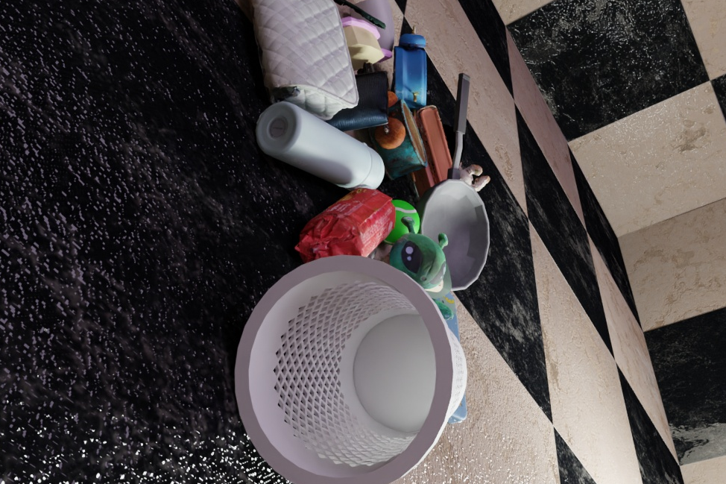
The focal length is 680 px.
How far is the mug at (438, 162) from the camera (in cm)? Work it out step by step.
Endpoints: (442, 126), (450, 177)
Real span ≈ 9.2 cm
Span in the image = √((450 - 442)² + (177 - 126)²) = 52 px
Depth = focal length · real span / span in the image = 680 · 9.2 / 52 = 120.3 cm
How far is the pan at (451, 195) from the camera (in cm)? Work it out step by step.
Endpoints: (459, 74), (484, 266)
Real span ≈ 31.3 cm
Span in the image = √((484 - 459)² + (266 - 74)²) = 194 px
Depth = focal length · real span / span in the image = 680 · 31.3 / 194 = 109.7 cm
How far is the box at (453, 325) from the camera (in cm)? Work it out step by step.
Endpoints: (446, 294), (459, 423)
Real span ≈ 18.8 cm
Span in the image = √((459 - 446)² + (423 - 294)²) = 130 px
Depth = focal length · real span / span in the image = 680 · 18.8 / 130 = 98.3 cm
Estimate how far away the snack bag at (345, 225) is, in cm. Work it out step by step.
Endpoints: (302, 260), (391, 198)
Real span ≈ 13.0 cm
Span in the image = √((391 - 302)² + (260 - 198)²) = 108 px
Depth = focal length · real span / span in the image = 680 · 13.0 / 108 = 81.9 cm
